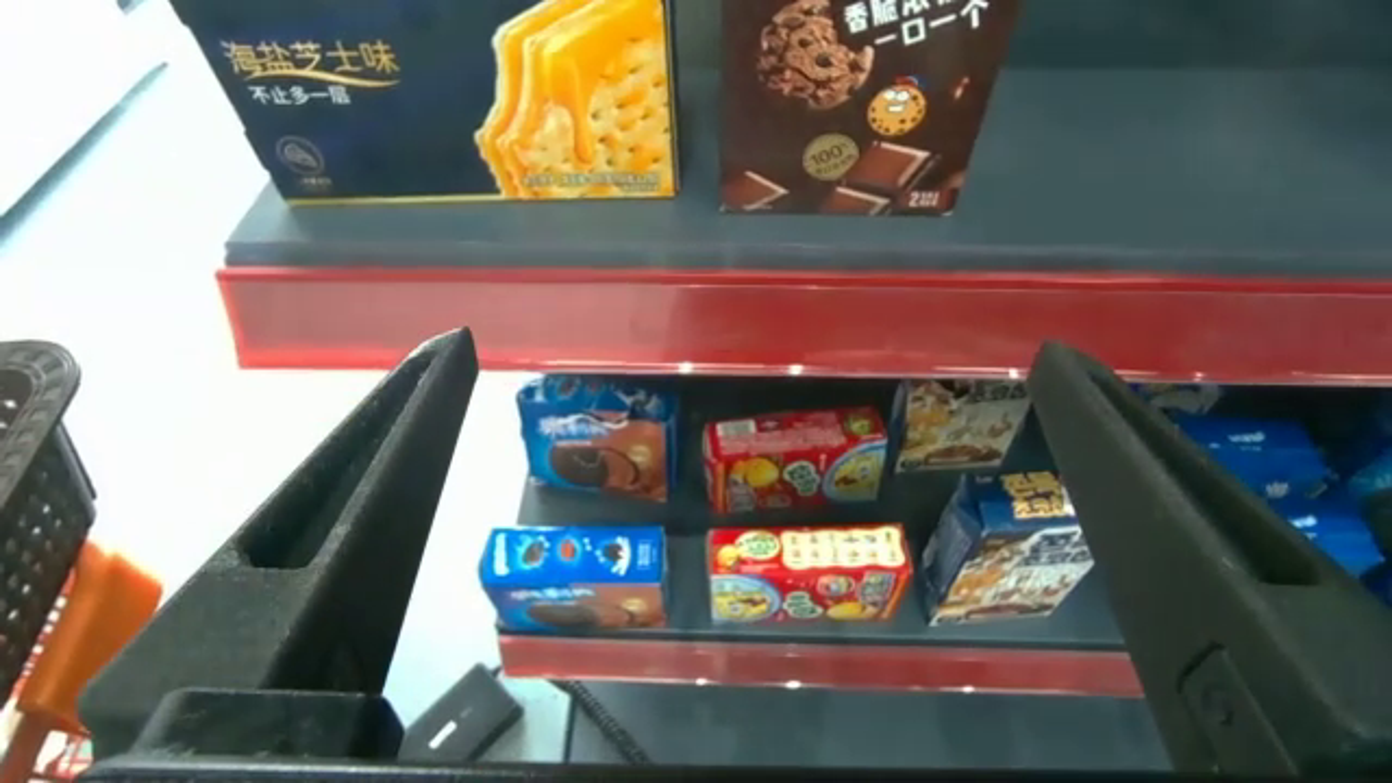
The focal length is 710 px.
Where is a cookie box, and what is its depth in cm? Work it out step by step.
Location: (862, 98)
Opposite edges: (725, 107), (986, 107)
Span in pixels = 986 − 725 = 261 px
Real span ≈ 8.6 cm
Depth = focal length × real span ÷ span in pixels = 710 × 8.6 ÷ 261 = 23.4 cm
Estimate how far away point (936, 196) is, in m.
0.262
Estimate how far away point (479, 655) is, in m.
1.034
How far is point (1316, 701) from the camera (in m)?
0.067
